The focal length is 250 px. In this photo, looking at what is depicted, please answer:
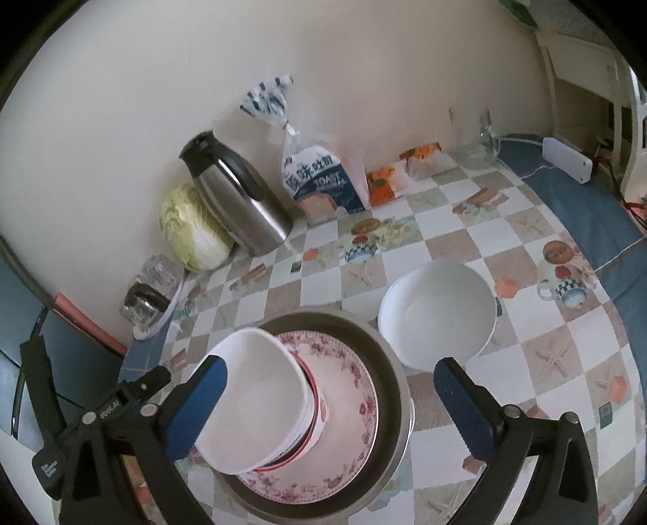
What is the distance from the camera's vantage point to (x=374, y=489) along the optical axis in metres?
0.143

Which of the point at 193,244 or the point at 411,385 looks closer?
the point at 411,385

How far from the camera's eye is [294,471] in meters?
0.195

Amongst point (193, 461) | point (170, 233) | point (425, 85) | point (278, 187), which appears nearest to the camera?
point (193, 461)

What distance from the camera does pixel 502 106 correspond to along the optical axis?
333 millimetres

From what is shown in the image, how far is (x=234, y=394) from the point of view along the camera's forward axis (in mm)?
196

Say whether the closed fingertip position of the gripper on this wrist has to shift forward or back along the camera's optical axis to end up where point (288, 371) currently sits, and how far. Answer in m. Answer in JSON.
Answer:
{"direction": "forward", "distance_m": 0.042}

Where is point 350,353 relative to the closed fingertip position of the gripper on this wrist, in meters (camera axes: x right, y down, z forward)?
(0.020, 0.028, 0.097)

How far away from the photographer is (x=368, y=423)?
192 millimetres

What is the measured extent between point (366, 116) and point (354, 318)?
40.2 cm

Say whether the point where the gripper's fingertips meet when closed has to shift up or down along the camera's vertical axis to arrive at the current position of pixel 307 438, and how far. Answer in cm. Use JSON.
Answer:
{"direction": "down", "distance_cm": 7.6}

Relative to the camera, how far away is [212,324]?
0.449m

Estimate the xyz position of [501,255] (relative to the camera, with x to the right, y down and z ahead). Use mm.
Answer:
(226, -39, 266)

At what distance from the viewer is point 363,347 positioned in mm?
230

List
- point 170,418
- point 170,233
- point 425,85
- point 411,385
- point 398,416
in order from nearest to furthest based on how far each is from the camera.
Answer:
point 170,418 < point 398,416 < point 411,385 < point 425,85 < point 170,233

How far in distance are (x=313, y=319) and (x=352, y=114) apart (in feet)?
1.315

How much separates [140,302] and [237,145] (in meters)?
0.473

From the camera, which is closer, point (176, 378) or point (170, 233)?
point (176, 378)

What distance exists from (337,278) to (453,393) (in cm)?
29.5

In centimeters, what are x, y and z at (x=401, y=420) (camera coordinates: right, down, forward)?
(5.9, 10.9, 17.1)

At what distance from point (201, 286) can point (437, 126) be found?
2.155 feet

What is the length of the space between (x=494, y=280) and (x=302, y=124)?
437 millimetres

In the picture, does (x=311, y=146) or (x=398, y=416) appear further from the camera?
(x=311, y=146)

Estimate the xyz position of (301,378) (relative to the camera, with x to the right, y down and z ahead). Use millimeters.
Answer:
(-18, 62, 155)

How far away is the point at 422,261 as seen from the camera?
1.052ft

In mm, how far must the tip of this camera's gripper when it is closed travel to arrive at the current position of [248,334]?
96

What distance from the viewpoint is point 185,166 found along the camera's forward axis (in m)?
0.471
